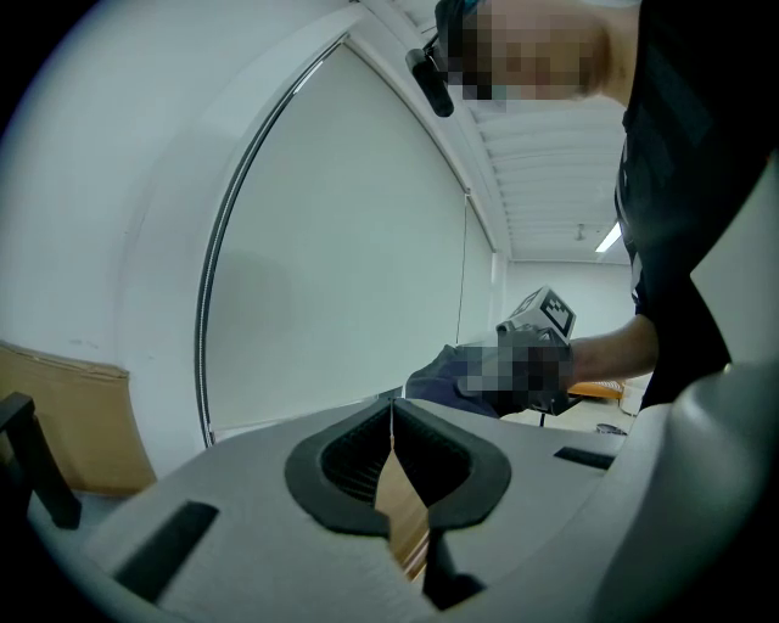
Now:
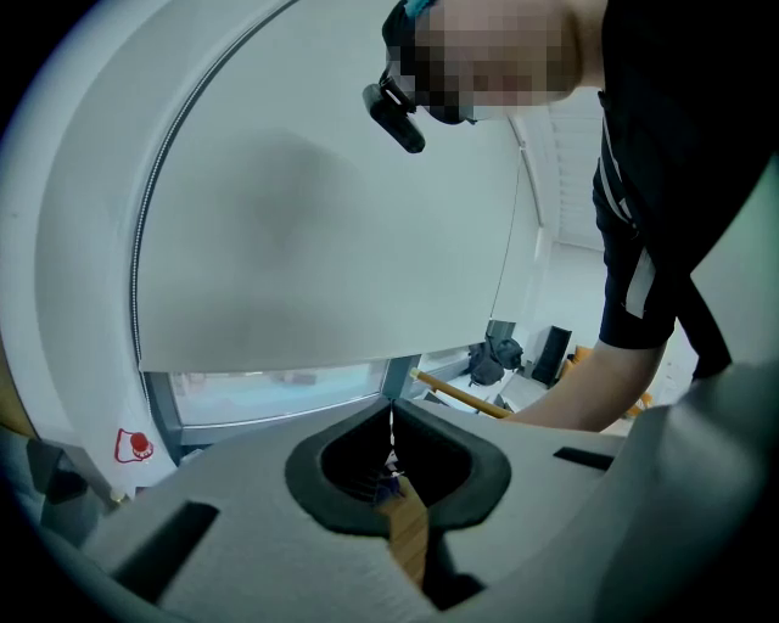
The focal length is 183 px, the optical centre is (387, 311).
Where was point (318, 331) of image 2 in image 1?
[328, 382]
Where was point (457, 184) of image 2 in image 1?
[411, 253]
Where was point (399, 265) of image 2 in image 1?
[375, 327]
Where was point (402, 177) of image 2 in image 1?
[370, 266]
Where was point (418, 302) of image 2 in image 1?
[392, 348]
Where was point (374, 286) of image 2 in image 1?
[360, 345]
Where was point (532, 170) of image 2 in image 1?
[478, 208]
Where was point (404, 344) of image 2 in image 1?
[387, 380]
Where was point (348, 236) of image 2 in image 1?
[341, 318]
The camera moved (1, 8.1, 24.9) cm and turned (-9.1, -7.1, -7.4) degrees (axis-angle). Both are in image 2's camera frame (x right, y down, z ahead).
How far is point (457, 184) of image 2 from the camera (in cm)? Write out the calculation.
Match in image 1: (411, 253)
Lens distortion: too large to triangulate
Estimated depth ≈ 62.6 cm
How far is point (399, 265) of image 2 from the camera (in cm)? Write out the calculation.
Match in image 1: (375, 327)
Lens distortion: small
With the camera's turn undone = (375, 327) rotated by (9.1, 7.1, 7.4) degrees = (398, 298)
Disparity in y = 298 - 265 = 33 px
Pixels from centre = 298 - 311 = -13 px
Depth = (focal length · move down - pixels from centre · move ahead) / disparity = (183 · 8.1 - (-13) · 24.9) / 33 = (1482.3 - (-323.7)) / 33 = 1806 / 33 = 54.7 cm
